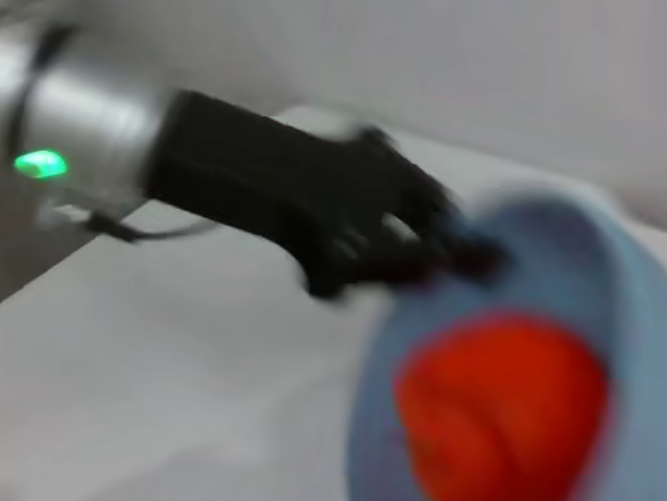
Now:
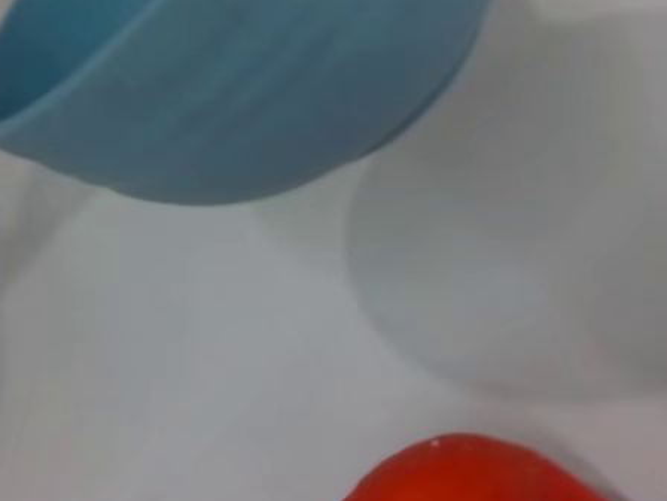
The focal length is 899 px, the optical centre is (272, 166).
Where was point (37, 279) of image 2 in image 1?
out of view
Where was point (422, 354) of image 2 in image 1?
out of view
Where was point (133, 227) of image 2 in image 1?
out of view
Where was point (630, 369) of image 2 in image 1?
out of view
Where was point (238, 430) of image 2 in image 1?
out of view
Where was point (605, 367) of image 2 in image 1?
out of view
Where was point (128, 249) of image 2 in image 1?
out of view
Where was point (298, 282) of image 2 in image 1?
out of view
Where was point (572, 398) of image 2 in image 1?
out of view
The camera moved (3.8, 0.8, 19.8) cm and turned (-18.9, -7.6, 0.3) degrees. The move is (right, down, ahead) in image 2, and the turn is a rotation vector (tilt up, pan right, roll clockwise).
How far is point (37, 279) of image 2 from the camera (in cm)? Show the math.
Match in image 1: out of view, so can't triangulate
Estimated depth: about 36.3 cm
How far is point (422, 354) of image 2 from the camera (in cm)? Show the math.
Match in image 1: out of view, so can't triangulate
Estimated depth: about 25.6 cm
